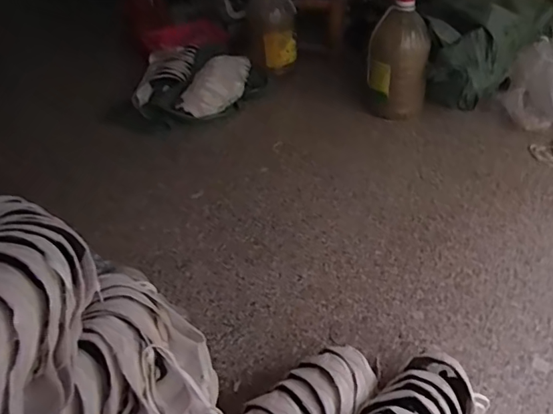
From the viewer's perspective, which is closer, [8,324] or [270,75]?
[8,324]

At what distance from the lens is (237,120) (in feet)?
5.347

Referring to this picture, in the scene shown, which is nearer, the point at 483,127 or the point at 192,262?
the point at 192,262

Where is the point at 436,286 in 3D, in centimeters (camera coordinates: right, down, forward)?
(35.4, 17.5, 108.4)

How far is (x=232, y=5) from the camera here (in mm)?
2115

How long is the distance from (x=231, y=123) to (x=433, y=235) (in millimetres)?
743

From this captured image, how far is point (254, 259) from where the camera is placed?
1.159 m

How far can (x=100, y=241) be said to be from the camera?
124.1cm

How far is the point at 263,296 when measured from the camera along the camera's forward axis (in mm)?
1082

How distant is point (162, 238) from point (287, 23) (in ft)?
3.327

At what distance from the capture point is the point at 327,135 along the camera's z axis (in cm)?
165.9

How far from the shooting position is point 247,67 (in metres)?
1.790

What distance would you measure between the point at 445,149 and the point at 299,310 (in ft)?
2.516

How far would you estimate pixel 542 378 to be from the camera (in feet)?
2.966

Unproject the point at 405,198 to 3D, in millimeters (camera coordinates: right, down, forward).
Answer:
(348, -23, 1324)

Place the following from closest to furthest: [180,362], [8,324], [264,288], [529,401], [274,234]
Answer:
[8,324]
[180,362]
[529,401]
[264,288]
[274,234]

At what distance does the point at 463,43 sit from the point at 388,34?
23.1 centimetres

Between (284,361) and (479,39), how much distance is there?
1136mm

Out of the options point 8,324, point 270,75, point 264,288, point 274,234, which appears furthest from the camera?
point 270,75

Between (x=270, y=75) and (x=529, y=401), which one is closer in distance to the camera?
(x=529, y=401)

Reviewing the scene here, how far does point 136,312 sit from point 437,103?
131.8cm

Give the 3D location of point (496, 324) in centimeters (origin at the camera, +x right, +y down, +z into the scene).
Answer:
(45.2, 24.1, 100.0)

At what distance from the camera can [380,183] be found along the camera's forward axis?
4.548 ft
